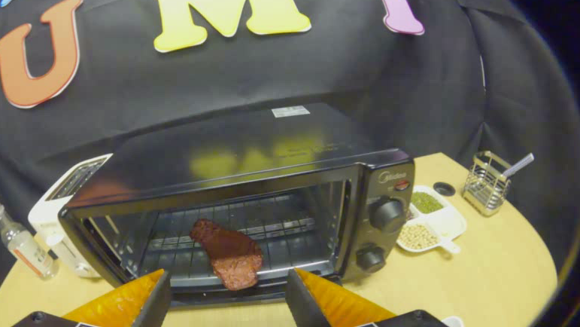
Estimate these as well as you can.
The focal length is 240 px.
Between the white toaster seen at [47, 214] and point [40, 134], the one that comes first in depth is the white toaster seen at [47, 214].
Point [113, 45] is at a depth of 14.1 in.
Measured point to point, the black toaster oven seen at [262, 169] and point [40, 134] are 23.4 in apart.
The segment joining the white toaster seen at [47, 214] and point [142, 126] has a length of 12.2 in.
